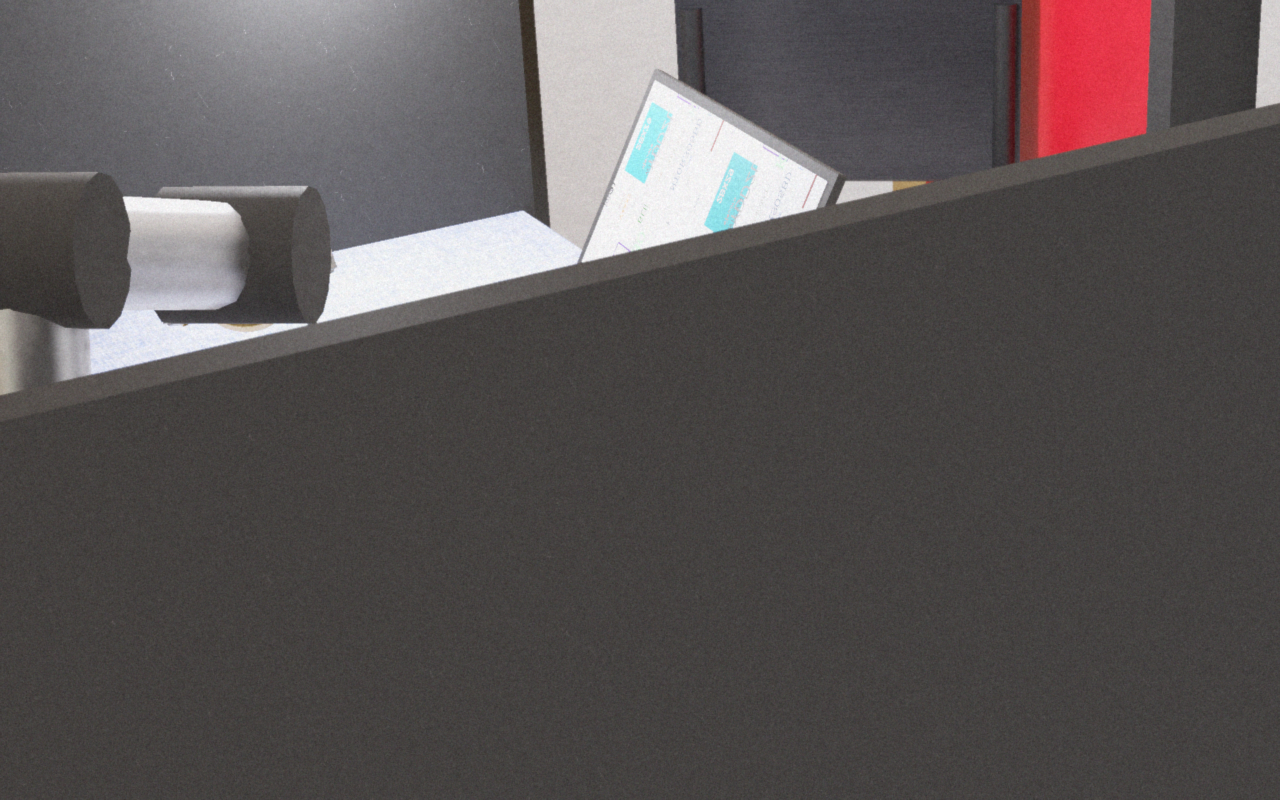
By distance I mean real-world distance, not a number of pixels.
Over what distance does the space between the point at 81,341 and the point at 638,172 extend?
0.706 meters

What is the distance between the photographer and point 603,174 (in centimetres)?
483.9

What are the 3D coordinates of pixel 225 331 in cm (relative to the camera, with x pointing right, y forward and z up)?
(-34.7, 193.0, 5.7)

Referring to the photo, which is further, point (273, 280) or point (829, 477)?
point (273, 280)

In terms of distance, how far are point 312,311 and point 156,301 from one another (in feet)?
0.402

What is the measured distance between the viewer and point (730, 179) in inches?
69.37

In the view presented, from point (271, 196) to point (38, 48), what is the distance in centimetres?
58.3

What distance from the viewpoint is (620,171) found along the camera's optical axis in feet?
6.289

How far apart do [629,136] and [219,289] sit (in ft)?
1.976

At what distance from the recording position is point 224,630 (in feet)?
2.406

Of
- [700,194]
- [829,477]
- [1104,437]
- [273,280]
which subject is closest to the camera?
[829,477]

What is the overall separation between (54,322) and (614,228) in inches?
28.31

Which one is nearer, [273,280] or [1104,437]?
[1104,437]

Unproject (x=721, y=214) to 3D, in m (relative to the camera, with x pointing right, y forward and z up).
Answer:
(0.062, 1.761, 0.141)

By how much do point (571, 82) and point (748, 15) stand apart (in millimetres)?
2692

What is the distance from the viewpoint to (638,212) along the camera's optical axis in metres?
1.874

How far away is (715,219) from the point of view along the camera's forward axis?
1767mm

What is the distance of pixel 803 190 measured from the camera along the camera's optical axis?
1670mm

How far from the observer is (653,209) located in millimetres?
1853

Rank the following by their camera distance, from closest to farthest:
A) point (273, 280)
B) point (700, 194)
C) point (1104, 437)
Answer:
point (1104, 437) → point (273, 280) → point (700, 194)

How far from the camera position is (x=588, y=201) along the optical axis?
184.53 inches

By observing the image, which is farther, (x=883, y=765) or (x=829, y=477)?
(x=883, y=765)

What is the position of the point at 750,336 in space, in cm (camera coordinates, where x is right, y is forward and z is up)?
(3.8, 78.7, 2.2)
